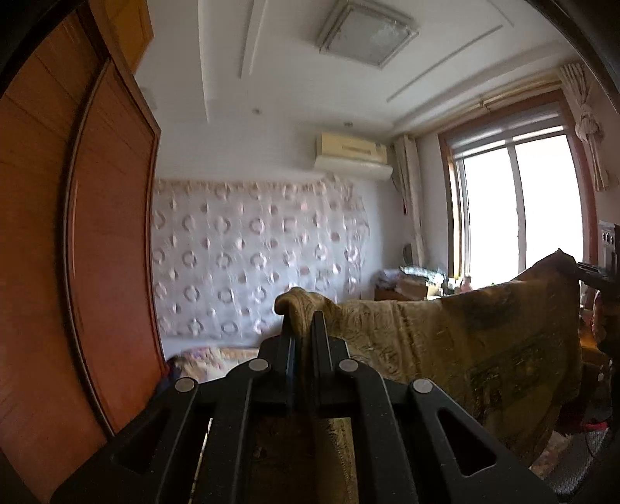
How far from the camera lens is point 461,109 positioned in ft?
4.968

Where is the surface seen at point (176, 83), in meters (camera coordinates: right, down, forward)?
(-1.084, -1.508, 1.399)

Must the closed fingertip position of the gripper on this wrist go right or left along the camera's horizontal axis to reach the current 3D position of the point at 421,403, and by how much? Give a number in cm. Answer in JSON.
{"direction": "right", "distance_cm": 3.7}

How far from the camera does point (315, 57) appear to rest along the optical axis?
1.337 meters

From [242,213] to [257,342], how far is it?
1193 mm

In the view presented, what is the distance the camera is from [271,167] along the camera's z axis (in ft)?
6.983

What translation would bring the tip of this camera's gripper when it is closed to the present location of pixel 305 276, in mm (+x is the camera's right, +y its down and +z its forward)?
(12, 113, 2157)

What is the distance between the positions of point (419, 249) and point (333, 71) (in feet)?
6.112

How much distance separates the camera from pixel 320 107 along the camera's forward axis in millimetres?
2029

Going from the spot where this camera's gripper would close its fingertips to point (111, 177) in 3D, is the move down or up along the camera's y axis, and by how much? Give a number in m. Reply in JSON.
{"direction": "up", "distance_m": 0.321}

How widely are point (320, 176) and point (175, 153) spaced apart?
4.693ft

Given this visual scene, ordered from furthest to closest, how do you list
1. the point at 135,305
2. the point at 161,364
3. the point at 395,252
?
the point at 395,252 > the point at 161,364 > the point at 135,305

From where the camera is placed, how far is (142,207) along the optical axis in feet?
2.999

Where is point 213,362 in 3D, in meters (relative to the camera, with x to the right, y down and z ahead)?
(-0.528, 0.592, 1.243)

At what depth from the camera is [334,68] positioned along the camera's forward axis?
4.785ft

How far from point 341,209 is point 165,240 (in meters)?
1.696

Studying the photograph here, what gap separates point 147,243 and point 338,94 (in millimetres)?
1976

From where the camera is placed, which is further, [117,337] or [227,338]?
[227,338]

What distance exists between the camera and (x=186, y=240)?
6.299ft

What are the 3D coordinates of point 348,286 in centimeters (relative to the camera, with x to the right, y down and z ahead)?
(45.8, 25.7, 241.6)

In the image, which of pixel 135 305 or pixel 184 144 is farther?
pixel 184 144

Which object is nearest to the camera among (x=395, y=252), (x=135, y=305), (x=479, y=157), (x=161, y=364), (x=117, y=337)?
(x=117, y=337)

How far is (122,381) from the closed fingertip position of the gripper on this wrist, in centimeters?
87.8

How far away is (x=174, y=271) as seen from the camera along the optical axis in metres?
1.898

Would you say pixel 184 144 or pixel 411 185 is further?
pixel 411 185

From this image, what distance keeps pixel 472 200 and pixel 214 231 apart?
2364mm

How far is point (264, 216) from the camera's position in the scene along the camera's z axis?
2132mm
